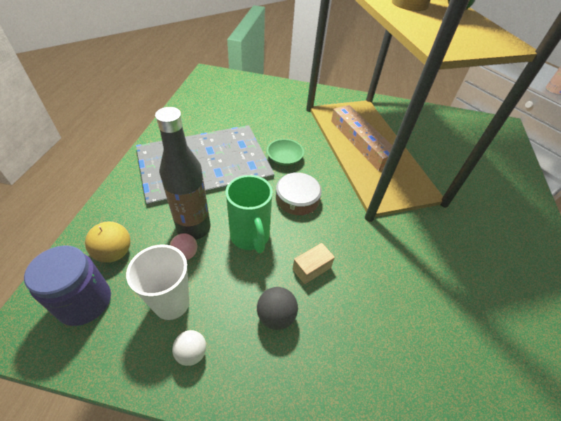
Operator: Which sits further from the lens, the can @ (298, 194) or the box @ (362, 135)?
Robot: The box.
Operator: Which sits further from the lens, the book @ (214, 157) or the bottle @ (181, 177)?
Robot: The book.
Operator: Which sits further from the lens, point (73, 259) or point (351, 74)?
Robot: Point (351, 74).
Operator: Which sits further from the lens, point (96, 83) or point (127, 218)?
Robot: Point (96, 83).
